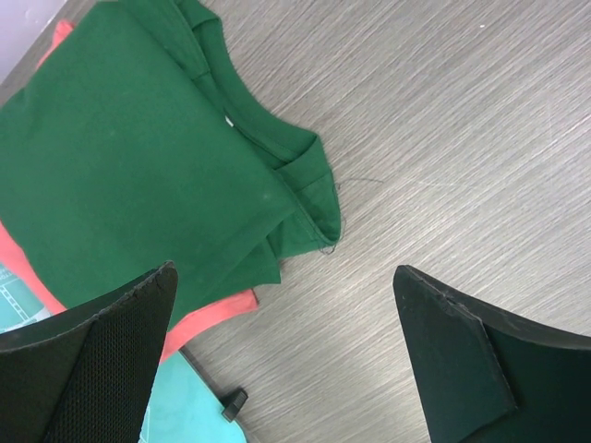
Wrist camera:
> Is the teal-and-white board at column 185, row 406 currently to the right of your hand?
no
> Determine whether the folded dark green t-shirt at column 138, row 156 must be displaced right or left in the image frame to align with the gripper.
right
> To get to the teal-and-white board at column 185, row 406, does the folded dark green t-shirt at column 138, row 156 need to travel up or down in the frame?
down
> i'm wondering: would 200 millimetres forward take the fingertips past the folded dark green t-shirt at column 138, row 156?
yes
